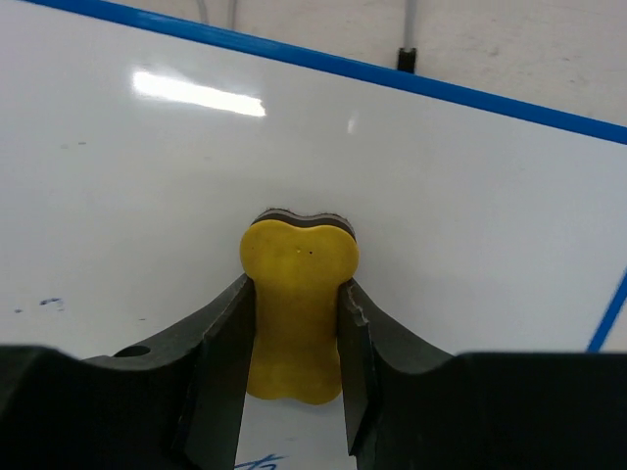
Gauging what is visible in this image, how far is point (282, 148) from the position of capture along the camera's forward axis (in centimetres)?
15.2

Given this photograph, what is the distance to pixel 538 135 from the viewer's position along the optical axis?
6.06 inches

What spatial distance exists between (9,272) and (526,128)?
0.714ft

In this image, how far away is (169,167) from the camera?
0.488 ft

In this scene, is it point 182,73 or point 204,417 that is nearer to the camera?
point 204,417

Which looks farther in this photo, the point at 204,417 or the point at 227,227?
the point at 227,227

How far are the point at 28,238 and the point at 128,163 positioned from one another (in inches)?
2.03

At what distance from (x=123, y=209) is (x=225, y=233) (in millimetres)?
41

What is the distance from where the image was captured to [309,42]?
1.027ft

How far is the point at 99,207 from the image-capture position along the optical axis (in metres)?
0.150

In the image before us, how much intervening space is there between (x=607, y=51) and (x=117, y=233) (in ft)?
1.103

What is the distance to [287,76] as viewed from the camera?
14.3 centimetres

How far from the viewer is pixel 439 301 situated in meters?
0.161

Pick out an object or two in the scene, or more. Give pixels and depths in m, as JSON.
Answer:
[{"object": "yellow eraser", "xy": [298, 294], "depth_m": 0.130}]

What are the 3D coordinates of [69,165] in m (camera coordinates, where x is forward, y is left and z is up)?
(0.146, 0.094, 0.029)

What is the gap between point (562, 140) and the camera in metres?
0.155

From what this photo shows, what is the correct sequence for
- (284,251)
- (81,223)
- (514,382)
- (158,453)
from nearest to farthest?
(514,382)
(158,453)
(284,251)
(81,223)

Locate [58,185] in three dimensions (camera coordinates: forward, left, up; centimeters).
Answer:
(14.7, 9.9, 2.2)
